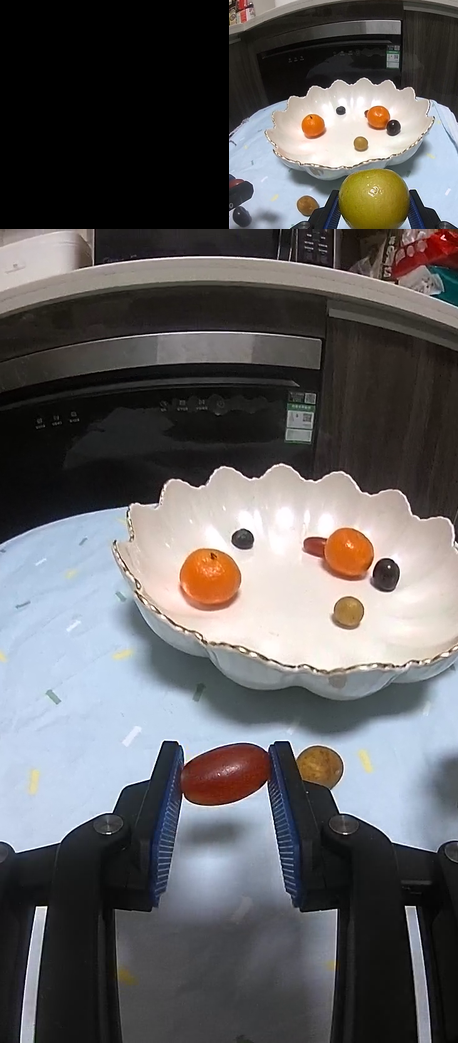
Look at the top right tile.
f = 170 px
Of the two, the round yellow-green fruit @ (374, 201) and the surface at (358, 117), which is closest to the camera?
round yellow-green fruit @ (374, 201)
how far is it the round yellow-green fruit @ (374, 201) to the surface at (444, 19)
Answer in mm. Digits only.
581
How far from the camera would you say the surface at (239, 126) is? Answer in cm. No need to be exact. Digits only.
43
